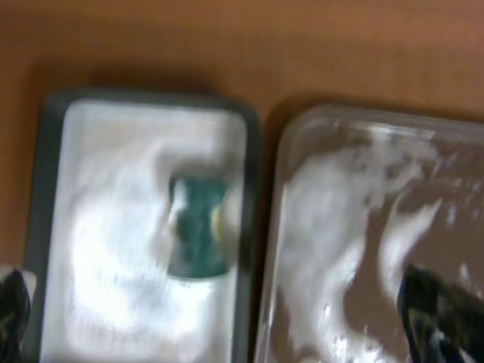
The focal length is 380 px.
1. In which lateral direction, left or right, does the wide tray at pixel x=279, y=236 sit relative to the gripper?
right
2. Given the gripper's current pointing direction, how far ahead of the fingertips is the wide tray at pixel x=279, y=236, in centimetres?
roughly 21.1 cm
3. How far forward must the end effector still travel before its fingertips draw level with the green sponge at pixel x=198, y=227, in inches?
roughly 7.4 in
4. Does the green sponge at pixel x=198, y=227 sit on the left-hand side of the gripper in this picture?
yes
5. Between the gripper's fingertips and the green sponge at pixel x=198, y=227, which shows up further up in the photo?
the green sponge at pixel x=198, y=227
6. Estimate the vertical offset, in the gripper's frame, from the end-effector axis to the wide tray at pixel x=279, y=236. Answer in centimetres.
15.1 cm down
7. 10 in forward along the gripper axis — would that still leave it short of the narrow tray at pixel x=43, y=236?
no
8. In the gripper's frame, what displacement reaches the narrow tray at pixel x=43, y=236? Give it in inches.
6.1 in to the left, 5.6 in down, 7.9 in forward
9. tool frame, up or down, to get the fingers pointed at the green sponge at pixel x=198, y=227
down
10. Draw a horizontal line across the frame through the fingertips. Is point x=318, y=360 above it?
no
